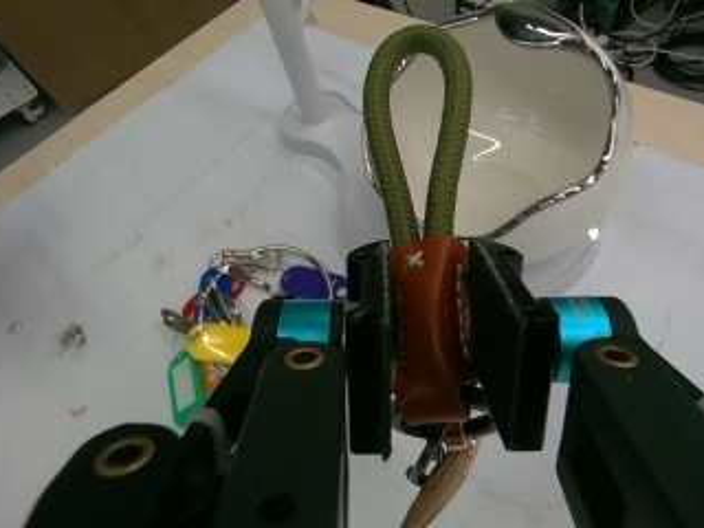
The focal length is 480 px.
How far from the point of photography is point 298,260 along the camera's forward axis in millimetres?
317

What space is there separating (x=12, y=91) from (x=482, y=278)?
2123 millimetres

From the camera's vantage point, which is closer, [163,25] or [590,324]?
[590,324]

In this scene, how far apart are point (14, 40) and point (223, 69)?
1454 mm

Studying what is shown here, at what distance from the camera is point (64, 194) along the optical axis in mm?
416

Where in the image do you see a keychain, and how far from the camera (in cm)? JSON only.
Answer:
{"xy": [421, 320], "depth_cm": 8.9}

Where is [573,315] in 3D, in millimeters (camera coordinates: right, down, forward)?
(36, 8, 76)

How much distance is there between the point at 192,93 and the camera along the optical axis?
1.498 ft

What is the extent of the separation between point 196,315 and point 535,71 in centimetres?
24.1

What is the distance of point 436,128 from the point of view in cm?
27.9

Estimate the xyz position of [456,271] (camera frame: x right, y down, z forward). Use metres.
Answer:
(0.021, 0.002, 0.094)

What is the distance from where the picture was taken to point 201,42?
54.5cm

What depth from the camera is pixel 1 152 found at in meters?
1.68

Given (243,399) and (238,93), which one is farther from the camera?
(238,93)

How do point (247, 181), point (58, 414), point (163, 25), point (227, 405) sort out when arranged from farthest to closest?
point (163, 25) → point (247, 181) → point (58, 414) → point (227, 405)

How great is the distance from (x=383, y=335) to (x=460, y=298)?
0.03 meters

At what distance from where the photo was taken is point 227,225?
1.161 feet

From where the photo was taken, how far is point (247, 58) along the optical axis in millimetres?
469
